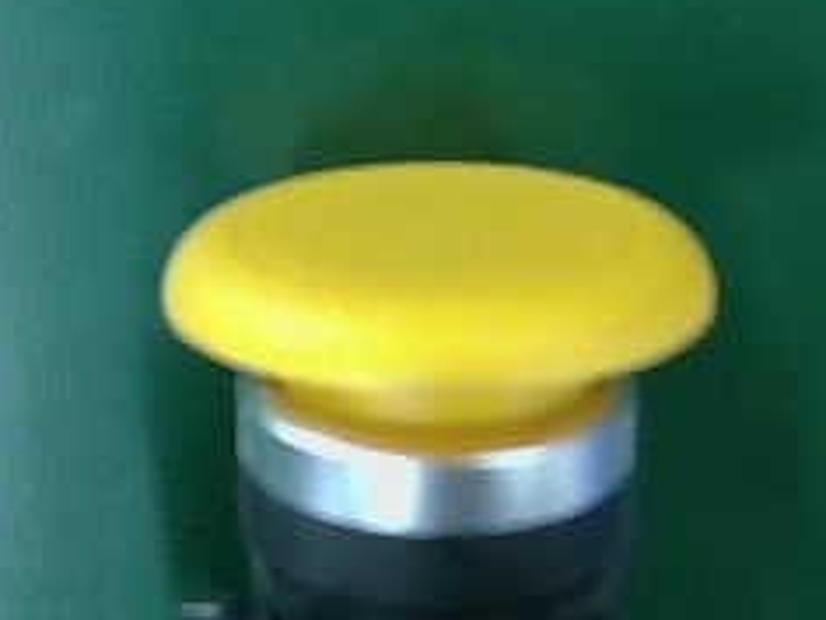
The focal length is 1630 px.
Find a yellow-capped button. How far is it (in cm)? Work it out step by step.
Pixel: (428, 299)
Edge pixels: (165, 284), (713, 318)
Apparent size = sqrt((713 - 165)**2 + (318 - 284)**2) = 549 px
Actual size ~ 4.1 cm
Depth = focal length * actual size / apparent size = 1630 * 4.1 / 549 = 12.2 cm
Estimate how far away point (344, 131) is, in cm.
13.9
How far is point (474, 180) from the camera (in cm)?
13.2
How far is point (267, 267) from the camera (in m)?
0.120
